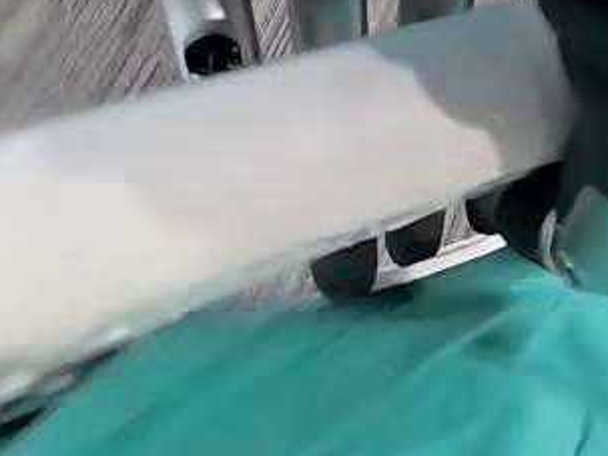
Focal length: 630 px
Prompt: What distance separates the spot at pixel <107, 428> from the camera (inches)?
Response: Its depth is about 4.2 in.

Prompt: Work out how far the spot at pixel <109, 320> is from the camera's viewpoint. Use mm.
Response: It's 82 mm away.

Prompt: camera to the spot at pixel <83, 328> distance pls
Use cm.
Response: 8.1 cm or so.

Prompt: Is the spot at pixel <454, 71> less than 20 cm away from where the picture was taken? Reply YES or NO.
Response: YES

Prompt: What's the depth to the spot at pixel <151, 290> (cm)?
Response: Depth: 8.1 cm.

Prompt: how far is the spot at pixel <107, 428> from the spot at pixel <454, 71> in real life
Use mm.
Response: My estimate is 78 mm.

